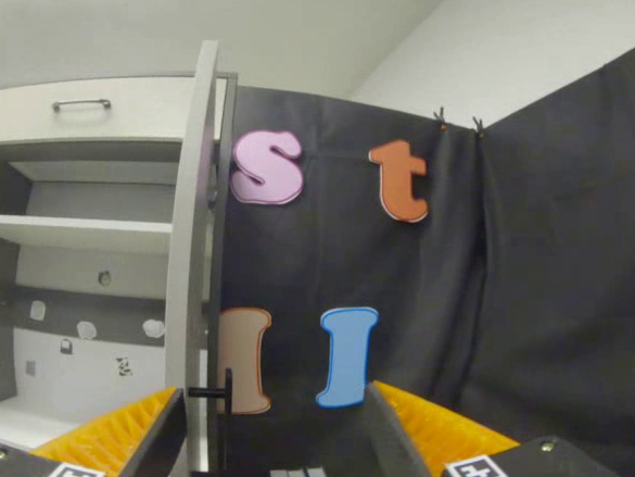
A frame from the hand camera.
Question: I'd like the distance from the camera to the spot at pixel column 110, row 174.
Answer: 0.655 meters

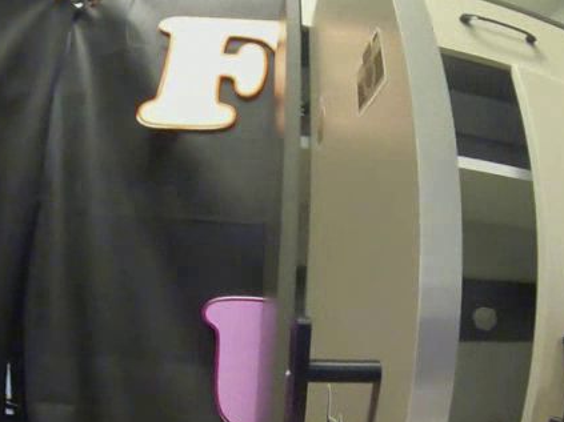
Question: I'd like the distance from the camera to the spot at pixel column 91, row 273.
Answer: 0.641 meters

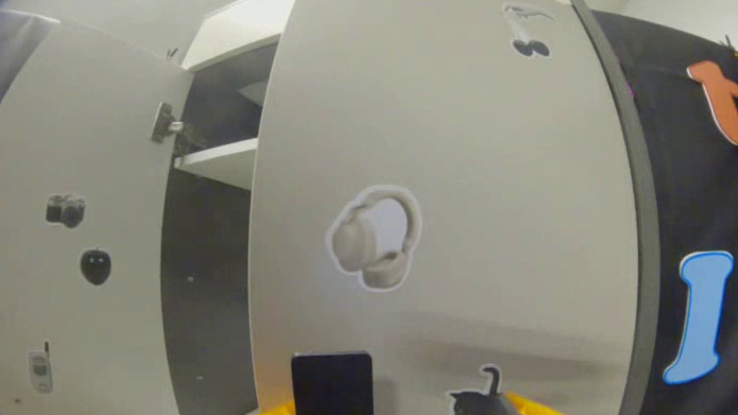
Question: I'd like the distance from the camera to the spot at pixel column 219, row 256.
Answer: 0.493 meters

